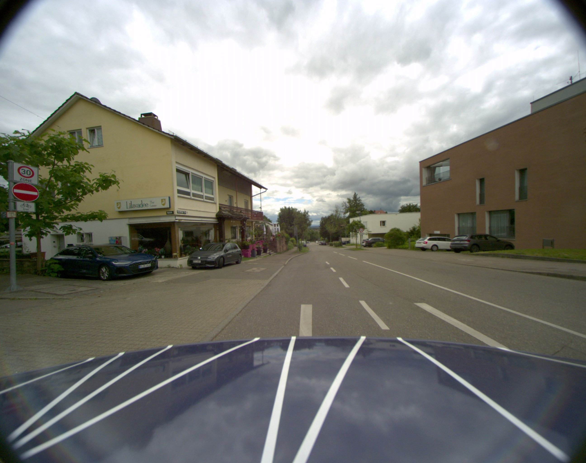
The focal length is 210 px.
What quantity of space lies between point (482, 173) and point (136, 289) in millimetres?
27659

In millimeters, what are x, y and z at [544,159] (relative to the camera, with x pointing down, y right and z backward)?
(-5490, 18697, -15338)

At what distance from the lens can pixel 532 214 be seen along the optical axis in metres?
16.2

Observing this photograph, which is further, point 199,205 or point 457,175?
point 457,175

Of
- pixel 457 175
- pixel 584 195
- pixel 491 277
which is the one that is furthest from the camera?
pixel 457 175

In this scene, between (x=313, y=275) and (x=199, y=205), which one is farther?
(x=199, y=205)

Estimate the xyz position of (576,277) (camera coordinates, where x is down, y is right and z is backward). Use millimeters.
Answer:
(1475, 9647, -7025)

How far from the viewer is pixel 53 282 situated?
8050 millimetres

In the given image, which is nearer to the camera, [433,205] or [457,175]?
[457,175]

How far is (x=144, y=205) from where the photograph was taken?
11227 mm

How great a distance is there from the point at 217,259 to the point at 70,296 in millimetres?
5563

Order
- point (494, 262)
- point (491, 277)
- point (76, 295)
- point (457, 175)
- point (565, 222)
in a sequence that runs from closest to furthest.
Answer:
point (76, 295) < point (491, 277) < point (494, 262) < point (565, 222) < point (457, 175)

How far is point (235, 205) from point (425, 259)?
1752 cm

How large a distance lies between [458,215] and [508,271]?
16.7m

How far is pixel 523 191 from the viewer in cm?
1693

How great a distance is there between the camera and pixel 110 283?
317 inches

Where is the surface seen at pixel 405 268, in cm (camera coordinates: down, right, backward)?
(180, 574, -1061)

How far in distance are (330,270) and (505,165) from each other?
1947 cm

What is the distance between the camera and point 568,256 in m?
9.74

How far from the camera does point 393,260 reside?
1452 cm

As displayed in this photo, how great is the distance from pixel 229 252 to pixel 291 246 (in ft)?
105

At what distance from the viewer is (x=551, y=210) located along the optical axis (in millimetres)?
15079

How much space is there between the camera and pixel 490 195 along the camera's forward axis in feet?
62.4
